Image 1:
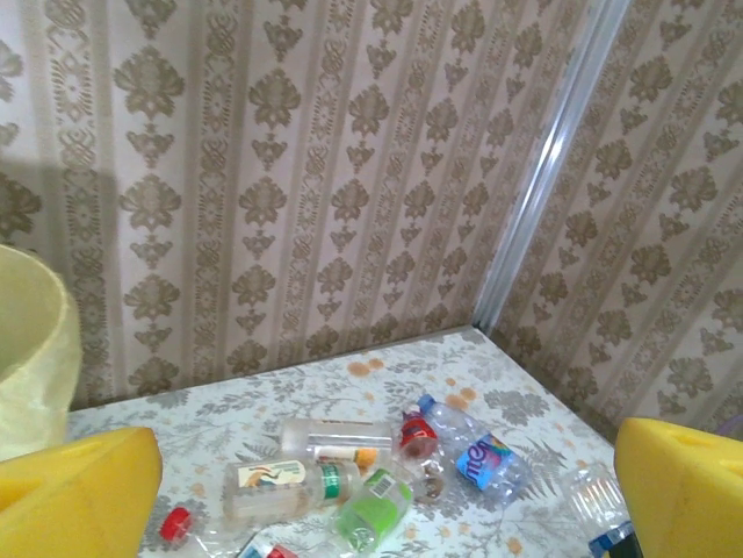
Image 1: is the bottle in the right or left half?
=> right
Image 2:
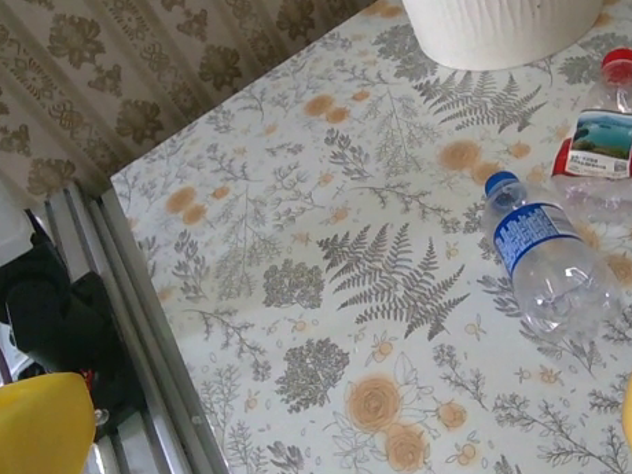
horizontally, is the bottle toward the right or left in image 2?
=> right
